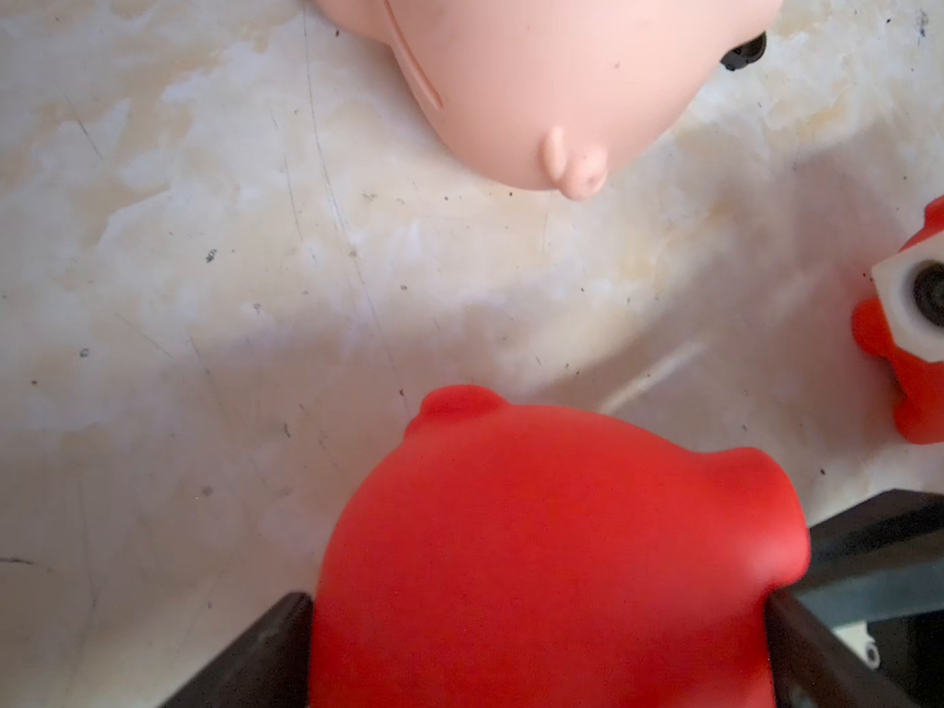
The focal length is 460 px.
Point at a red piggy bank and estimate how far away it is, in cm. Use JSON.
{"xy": [556, 562], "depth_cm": 7.6}
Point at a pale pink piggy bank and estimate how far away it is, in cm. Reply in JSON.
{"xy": [556, 49], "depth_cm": 10.8}
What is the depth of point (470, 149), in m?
0.139
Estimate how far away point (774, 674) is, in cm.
9.0
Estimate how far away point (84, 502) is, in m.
0.126
